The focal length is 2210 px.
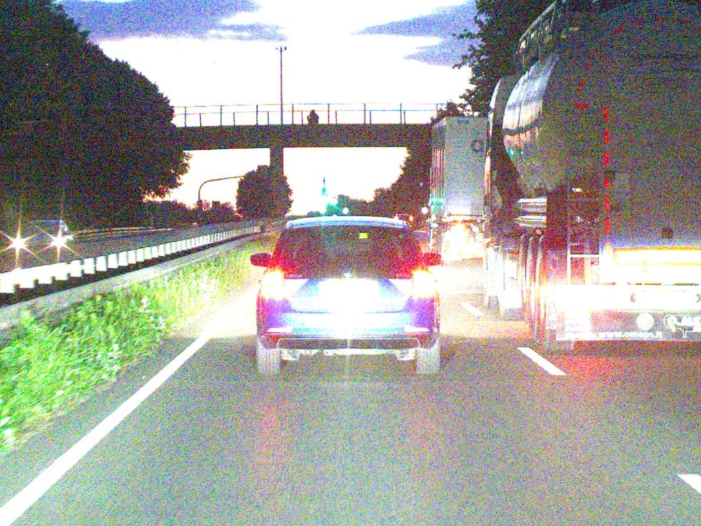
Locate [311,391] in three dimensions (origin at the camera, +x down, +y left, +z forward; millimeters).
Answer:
(1062, 330, 18520)

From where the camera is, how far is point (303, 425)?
15.6 m

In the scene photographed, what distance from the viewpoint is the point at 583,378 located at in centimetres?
1993

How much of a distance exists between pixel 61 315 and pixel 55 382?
4.27m

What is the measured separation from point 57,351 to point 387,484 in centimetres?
500

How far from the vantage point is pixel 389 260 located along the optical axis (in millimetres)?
18772

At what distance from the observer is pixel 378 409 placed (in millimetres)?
16755

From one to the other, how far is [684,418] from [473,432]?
2009 mm

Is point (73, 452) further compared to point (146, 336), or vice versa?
point (146, 336)

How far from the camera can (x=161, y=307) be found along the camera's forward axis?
2443 centimetres

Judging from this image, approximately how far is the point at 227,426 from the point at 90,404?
6.18 feet

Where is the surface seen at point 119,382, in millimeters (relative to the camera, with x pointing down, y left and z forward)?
(1013, 1974, 18987)

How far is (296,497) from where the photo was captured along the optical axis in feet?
38.3

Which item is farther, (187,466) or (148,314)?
(148,314)

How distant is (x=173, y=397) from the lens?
1782 centimetres

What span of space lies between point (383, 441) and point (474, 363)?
275 inches

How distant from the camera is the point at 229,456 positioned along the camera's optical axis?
13581 mm

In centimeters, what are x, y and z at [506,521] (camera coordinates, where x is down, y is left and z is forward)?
(126, -77, 1091)

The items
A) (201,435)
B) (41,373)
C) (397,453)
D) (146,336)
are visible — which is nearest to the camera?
(397,453)

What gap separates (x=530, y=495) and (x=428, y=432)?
123 inches

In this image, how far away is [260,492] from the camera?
11920 mm

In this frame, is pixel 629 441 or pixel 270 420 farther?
pixel 270 420

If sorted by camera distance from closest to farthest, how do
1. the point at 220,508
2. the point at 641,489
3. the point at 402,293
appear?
the point at 220,508 < the point at 641,489 < the point at 402,293
